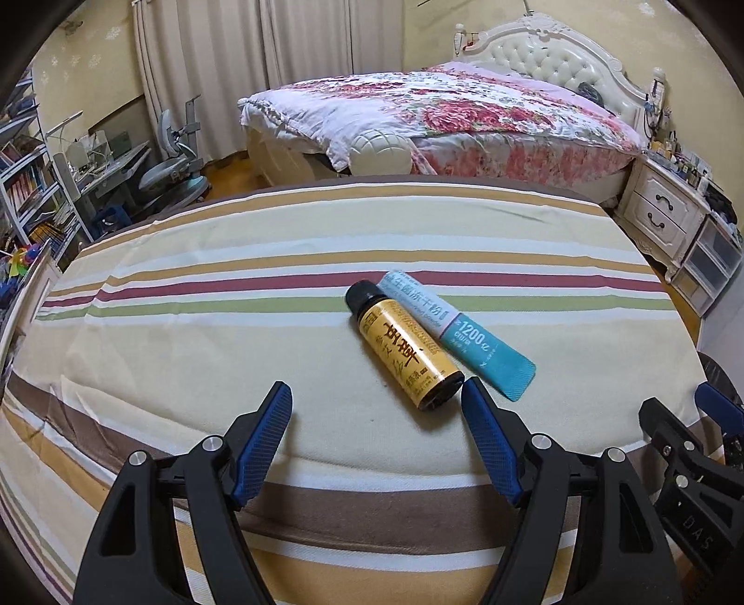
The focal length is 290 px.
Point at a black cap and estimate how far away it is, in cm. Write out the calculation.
Position in the image: (362, 296)
Opposite edges: (349, 308), (377, 286)
Size in the image = √((377 - 349)² + (308 - 286)²) = 36 px
Physical size ≈ 1.8 cm
Distance from the camera = focal length · physical size / size in the image = 290 · 1.8 / 36 = 14.5 cm
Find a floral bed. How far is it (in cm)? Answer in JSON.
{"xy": [441, 117], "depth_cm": 43.2}
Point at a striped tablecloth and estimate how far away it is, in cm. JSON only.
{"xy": [209, 326], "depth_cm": 15.5}
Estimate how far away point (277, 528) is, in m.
0.087
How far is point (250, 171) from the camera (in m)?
1.918
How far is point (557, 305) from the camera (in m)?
0.150
